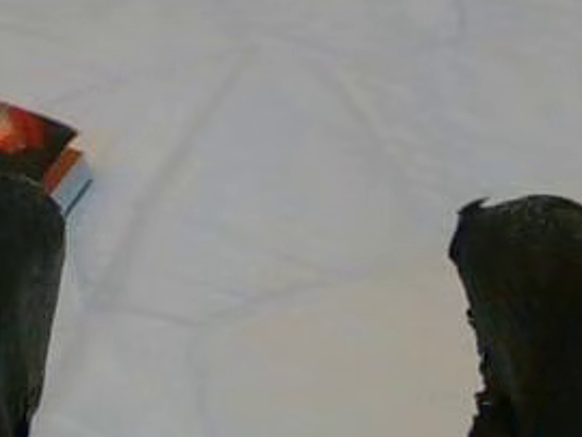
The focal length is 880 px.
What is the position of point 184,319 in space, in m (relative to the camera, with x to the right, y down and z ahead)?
(-0.031, 0.029, 0.254)

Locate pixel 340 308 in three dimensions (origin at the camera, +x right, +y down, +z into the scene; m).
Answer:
(0.014, 0.025, 0.256)

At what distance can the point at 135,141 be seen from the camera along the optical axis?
0.997 feet

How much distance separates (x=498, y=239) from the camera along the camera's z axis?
96 mm

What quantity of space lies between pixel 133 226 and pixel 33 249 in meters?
0.191

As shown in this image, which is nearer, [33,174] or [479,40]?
[33,174]

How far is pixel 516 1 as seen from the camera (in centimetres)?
35.0

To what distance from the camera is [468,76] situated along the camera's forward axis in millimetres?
320

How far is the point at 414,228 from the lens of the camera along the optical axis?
0.274 metres

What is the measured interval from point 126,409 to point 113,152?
101 mm

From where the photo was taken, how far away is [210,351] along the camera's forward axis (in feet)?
0.810

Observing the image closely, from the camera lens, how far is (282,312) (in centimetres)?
25.5

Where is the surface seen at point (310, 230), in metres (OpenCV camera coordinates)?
(0.005, 0.003, 0.275)

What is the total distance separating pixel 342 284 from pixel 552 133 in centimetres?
9.5

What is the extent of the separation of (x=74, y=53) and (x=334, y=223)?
13.6 cm

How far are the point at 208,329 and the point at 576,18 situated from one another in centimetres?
19.3

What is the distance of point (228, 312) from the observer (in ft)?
0.838

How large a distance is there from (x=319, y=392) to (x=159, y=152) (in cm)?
10.7

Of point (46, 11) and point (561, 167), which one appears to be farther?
point (46, 11)

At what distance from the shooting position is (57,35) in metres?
0.348

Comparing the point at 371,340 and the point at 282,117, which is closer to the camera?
the point at 371,340
